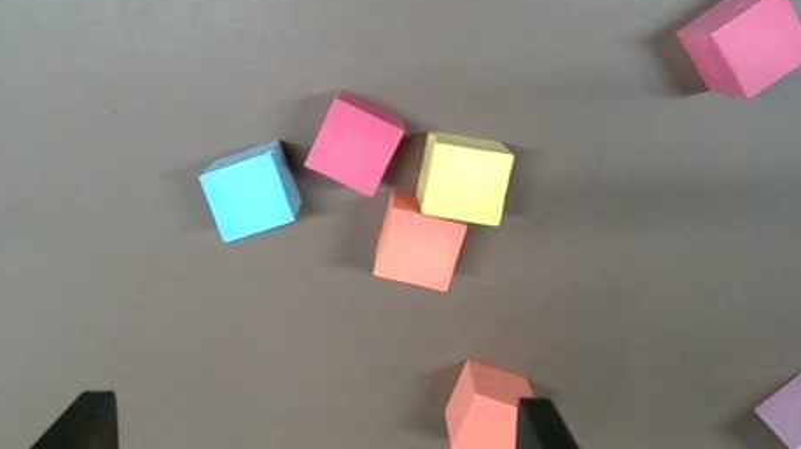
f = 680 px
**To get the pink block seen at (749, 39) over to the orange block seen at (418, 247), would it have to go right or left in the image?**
Left

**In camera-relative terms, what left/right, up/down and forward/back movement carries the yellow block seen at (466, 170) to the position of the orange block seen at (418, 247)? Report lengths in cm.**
3.6 centimetres to the left; 6.2 centimetres down; 1.5 centimetres forward

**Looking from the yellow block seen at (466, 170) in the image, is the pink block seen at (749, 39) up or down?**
Up

